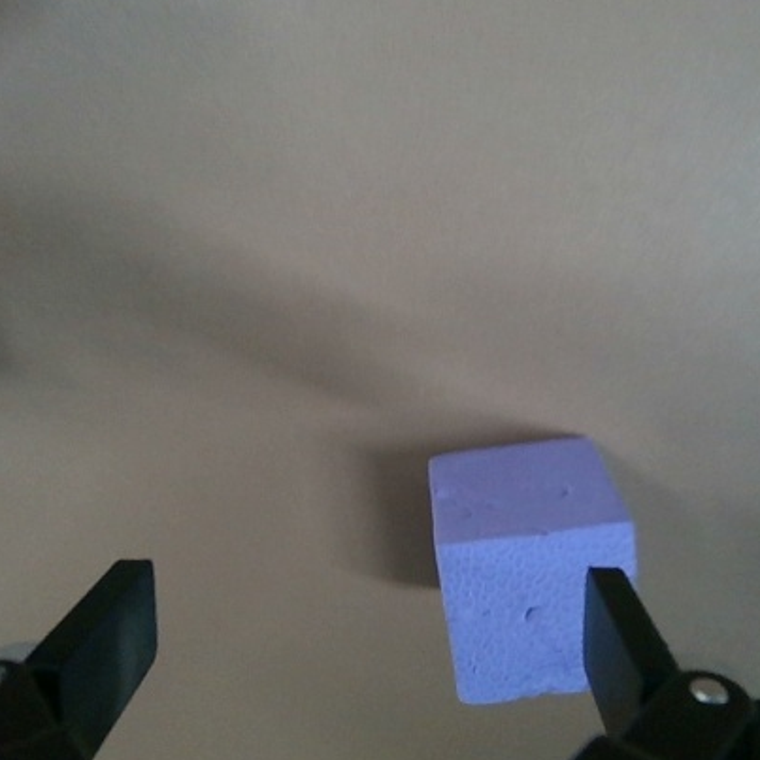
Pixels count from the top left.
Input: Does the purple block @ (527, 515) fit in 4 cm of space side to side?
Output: no
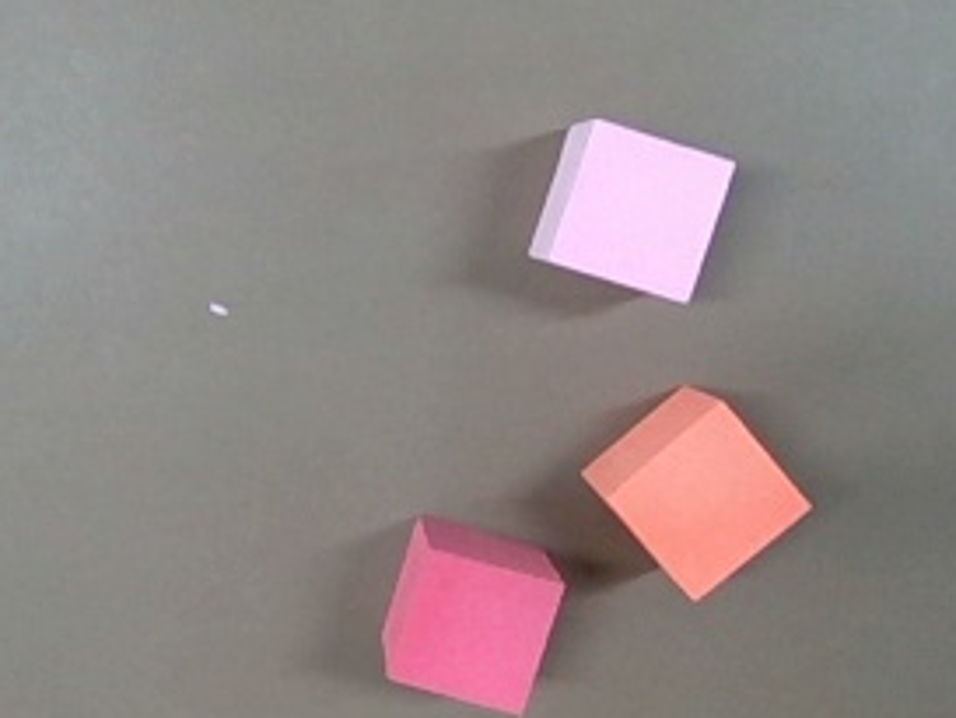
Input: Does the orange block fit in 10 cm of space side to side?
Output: yes
